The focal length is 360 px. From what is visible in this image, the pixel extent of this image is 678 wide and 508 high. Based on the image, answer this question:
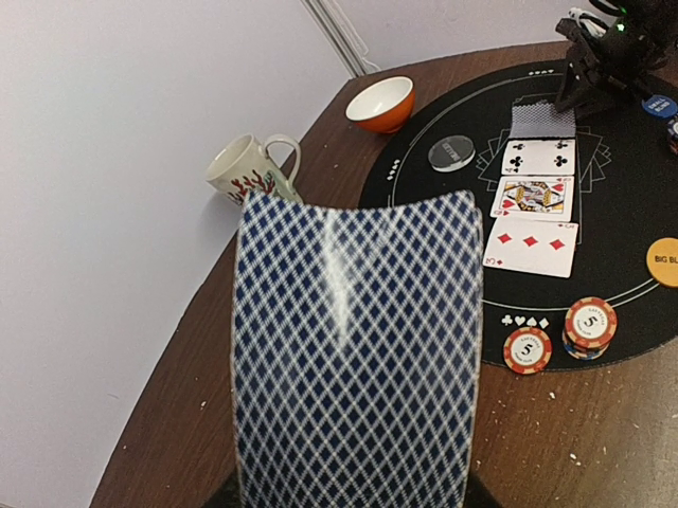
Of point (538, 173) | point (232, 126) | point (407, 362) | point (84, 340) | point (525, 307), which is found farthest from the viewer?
point (232, 126)

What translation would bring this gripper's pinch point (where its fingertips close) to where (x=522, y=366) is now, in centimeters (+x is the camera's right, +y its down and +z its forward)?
(13.4, 2.7, 15.3)

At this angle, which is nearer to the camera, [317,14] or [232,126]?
[232,126]

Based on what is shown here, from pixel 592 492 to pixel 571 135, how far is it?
14.30 inches

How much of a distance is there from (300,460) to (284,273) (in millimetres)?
40

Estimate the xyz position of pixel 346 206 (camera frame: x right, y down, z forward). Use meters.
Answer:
(-0.003, -0.079, 0.487)

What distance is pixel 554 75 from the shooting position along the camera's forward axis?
0.419 meters

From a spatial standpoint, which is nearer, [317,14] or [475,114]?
[475,114]

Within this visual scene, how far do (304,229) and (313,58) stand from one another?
30.65 inches

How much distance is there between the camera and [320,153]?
0.621 meters

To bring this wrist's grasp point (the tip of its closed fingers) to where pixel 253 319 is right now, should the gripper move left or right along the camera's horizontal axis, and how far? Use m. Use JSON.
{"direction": "left", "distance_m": 0.021}

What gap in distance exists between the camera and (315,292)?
0.247ft

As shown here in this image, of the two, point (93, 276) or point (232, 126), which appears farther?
point (232, 126)

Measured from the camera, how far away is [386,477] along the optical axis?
6.2 centimetres

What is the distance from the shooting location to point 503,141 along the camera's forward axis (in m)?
0.398

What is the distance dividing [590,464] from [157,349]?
0.606 metres

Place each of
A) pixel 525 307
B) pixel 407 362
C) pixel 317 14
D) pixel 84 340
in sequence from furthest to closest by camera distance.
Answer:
pixel 317 14 > pixel 84 340 > pixel 525 307 > pixel 407 362

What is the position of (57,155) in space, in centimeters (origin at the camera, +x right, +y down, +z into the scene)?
(-42.7, -16.0, 38.5)

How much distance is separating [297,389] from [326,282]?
0.078 feet

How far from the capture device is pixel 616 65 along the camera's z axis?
0.812 feet

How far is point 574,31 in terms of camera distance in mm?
266

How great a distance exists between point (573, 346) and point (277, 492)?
23.8cm

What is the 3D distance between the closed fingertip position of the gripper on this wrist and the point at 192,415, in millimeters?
407

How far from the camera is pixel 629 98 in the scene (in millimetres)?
277

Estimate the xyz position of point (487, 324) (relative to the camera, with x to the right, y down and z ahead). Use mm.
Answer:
(118, 51, 285)

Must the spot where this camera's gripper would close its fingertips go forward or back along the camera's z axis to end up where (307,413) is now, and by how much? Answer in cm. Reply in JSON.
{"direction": "back", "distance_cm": 2.6}

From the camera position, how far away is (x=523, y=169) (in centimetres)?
35.6
